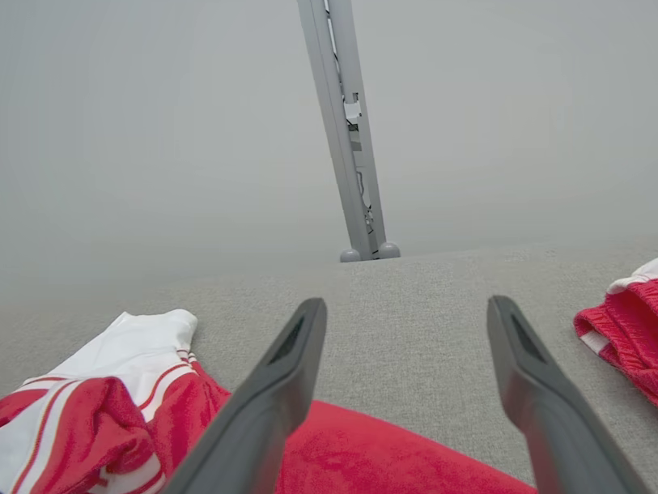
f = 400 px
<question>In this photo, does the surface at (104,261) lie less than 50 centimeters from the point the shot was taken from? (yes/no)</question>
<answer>no</answer>
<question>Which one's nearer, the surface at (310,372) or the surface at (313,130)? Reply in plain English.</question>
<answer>Weighing the surface at (310,372) against the surface at (313,130) for camera distance, the nearer is the surface at (310,372).</answer>
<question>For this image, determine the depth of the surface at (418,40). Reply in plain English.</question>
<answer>The surface at (418,40) appears at a camera distance of 57.9 centimeters.</answer>
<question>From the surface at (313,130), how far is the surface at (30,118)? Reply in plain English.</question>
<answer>Between the surface at (313,130) and the surface at (30,118), the distance is 45.1 centimeters.</answer>
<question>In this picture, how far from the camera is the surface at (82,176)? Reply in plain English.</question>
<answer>The range from the camera to the surface at (82,176) is 75.9 centimeters.</answer>
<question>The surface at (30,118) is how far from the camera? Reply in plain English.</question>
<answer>Looking through the camera, the surface at (30,118) is about 72.4 centimeters away.</answer>
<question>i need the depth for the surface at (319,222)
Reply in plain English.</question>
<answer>The surface at (319,222) lies at roughly 73.7 centimeters from the camera.</answer>
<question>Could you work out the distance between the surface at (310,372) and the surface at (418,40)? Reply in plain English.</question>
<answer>distance from the surface at (310,372) to the surface at (418,40) is roughly 60.3 centimeters</answer>
